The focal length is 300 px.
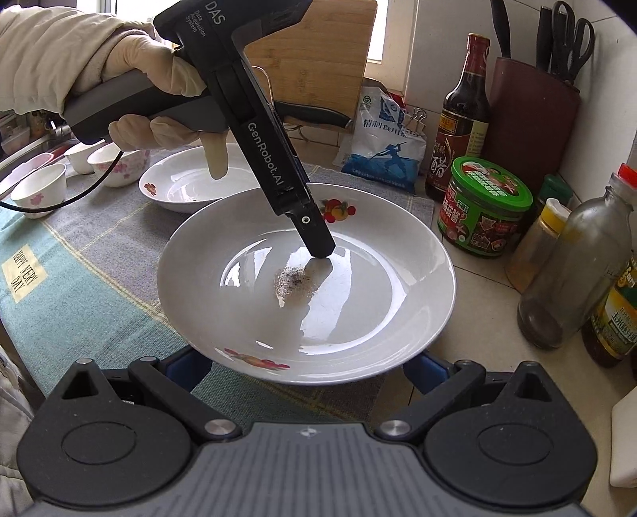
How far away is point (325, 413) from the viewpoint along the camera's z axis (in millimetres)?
166

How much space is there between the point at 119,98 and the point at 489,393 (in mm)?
238

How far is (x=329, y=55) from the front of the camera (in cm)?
37.8

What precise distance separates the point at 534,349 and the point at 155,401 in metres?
0.280

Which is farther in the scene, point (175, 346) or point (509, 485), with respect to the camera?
point (175, 346)

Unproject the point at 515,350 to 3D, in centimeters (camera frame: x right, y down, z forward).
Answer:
(17.7, 6.7, 20.3)

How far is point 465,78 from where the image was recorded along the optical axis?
0.274 meters

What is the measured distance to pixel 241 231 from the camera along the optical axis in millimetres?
198

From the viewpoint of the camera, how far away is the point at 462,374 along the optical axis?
8.0cm

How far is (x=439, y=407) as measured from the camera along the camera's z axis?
64 mm

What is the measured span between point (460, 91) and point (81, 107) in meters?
0.398

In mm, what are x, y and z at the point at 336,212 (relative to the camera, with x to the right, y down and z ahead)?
(20, -45, 219)

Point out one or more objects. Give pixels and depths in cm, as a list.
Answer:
- dark speckled residue (295, 282): 17.8 cm

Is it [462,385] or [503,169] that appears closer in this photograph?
[462,385]

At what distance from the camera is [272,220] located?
206 millimetres

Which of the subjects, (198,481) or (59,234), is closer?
(198,481)

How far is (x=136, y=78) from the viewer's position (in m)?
0.129

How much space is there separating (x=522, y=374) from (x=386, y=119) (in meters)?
0.416
